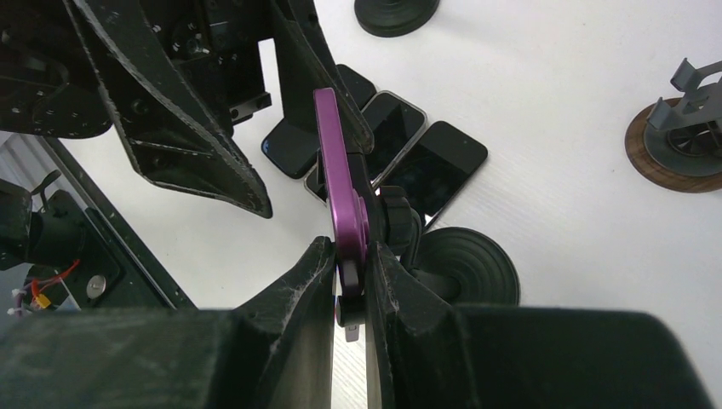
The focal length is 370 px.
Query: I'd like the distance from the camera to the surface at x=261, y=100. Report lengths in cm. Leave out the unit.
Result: 24.0
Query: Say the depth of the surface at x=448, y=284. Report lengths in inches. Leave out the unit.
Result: 13.3
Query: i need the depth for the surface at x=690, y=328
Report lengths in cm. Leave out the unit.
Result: 29.2
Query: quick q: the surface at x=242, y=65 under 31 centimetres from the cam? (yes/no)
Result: Yes
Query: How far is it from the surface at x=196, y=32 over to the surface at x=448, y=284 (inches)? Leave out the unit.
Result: 10.9
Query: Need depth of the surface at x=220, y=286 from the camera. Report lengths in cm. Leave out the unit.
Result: 42.4
